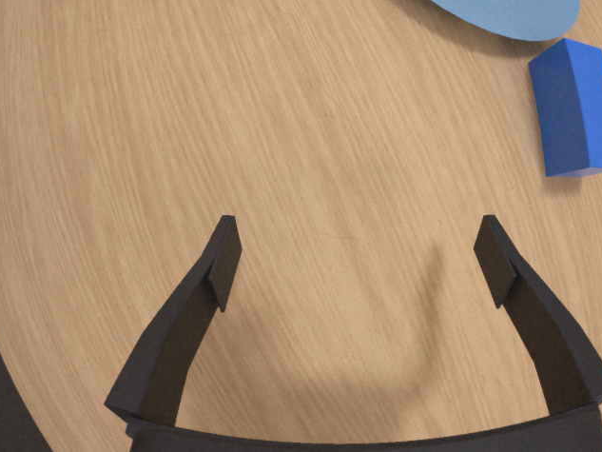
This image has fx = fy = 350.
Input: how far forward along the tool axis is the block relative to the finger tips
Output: 2.0 inches
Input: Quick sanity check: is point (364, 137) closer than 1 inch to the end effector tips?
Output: No
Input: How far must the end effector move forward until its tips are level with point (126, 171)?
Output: 1.3 inches
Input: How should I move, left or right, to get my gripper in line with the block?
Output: Right
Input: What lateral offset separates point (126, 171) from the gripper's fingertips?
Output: 4.9 inches left
